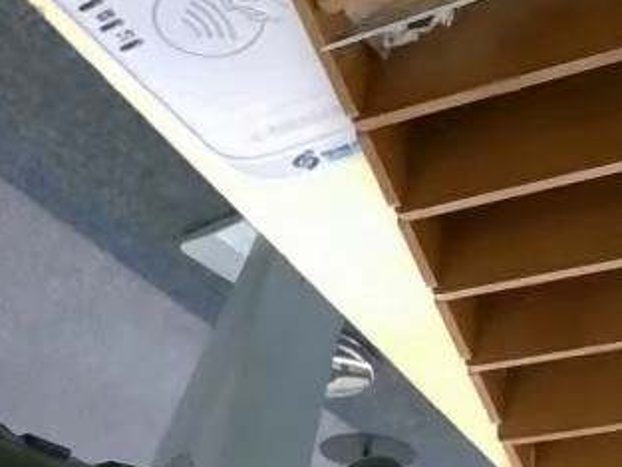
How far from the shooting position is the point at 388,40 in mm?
220

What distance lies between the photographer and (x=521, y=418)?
25.5 cm

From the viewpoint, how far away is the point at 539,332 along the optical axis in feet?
0.787

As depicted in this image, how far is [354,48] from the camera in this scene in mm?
216
